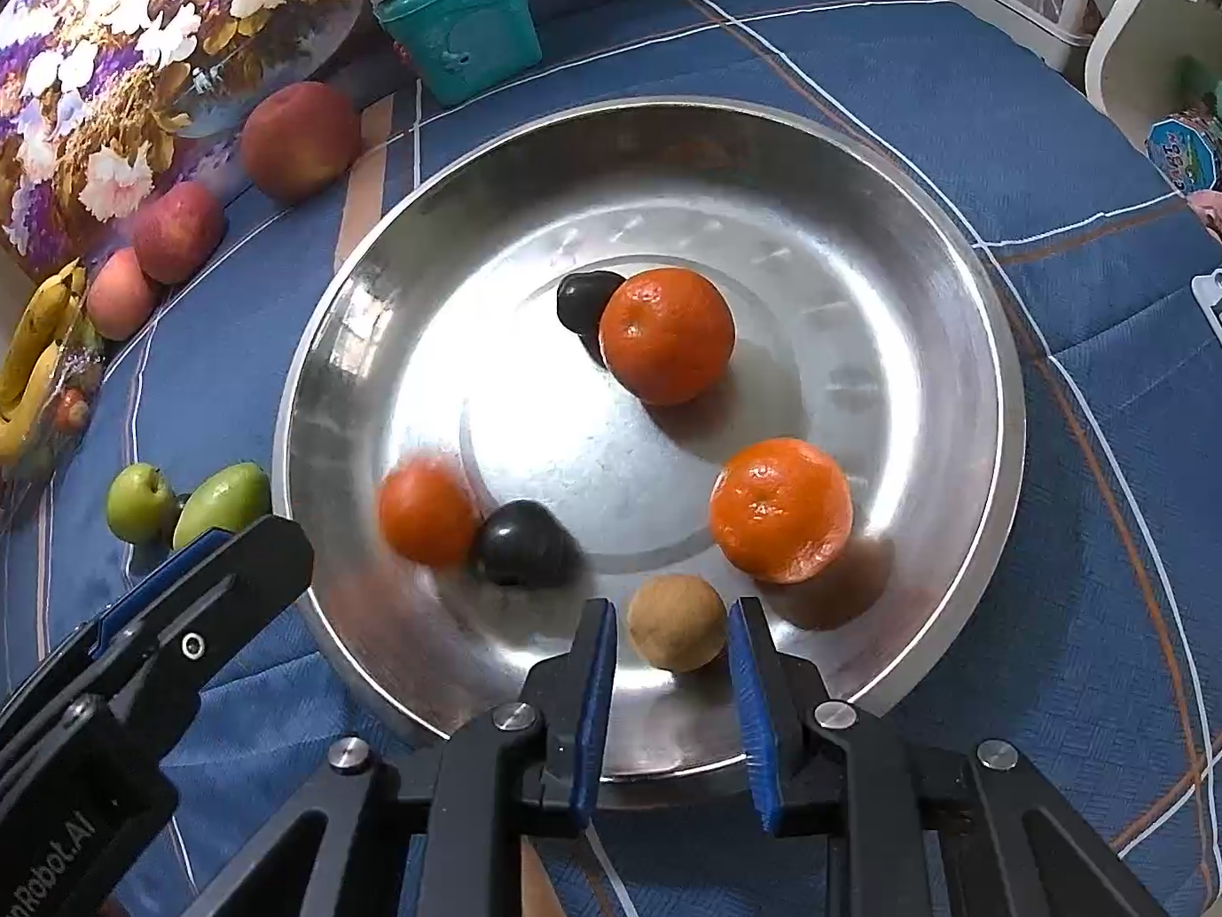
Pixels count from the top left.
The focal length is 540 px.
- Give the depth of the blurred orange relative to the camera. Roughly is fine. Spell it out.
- six inches
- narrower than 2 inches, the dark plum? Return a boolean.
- true
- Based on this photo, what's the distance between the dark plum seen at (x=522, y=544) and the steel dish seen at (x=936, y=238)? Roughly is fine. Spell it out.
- six inches
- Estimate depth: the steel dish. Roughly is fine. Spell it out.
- five inches
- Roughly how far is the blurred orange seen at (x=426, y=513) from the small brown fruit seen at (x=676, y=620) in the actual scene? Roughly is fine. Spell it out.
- three inches
